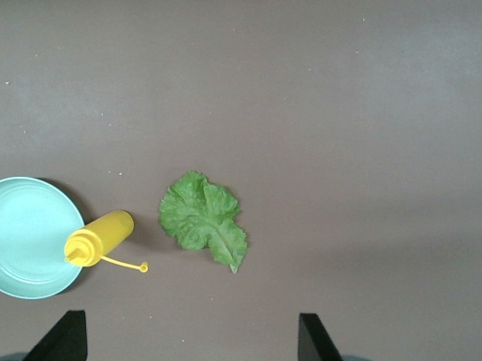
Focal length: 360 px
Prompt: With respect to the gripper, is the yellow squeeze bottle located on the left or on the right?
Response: left

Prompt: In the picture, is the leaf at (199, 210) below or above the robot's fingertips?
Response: above

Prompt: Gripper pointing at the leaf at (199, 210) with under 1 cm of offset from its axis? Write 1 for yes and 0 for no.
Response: 0

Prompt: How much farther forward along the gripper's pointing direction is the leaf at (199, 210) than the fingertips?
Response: about 39.4 cm

